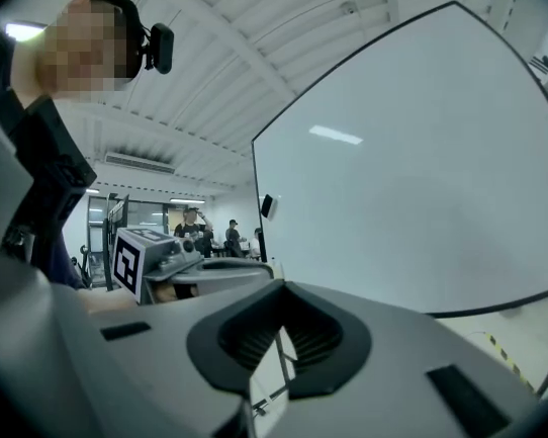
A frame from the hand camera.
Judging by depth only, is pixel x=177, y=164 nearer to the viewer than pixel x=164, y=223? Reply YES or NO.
YES
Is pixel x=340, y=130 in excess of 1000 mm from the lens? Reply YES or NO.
NO
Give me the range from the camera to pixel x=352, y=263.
447 mm
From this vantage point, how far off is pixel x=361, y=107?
367 mm
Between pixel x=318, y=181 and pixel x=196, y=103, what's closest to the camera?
Pixel x=318, y=181
